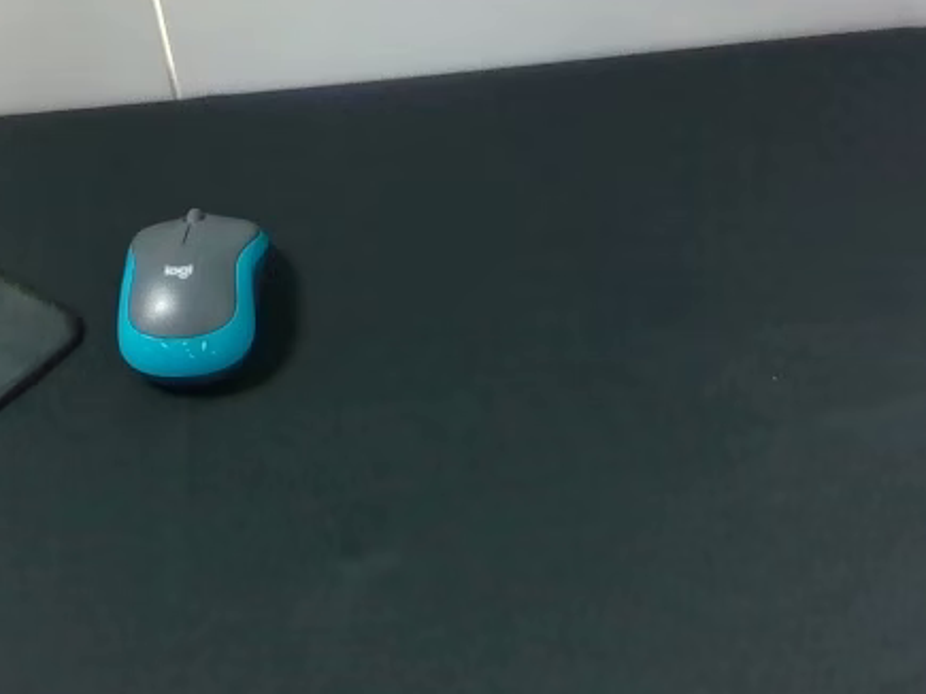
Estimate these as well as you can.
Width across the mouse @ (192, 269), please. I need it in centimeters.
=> 5.5 centimeters
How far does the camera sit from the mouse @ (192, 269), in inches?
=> 19.8 inches
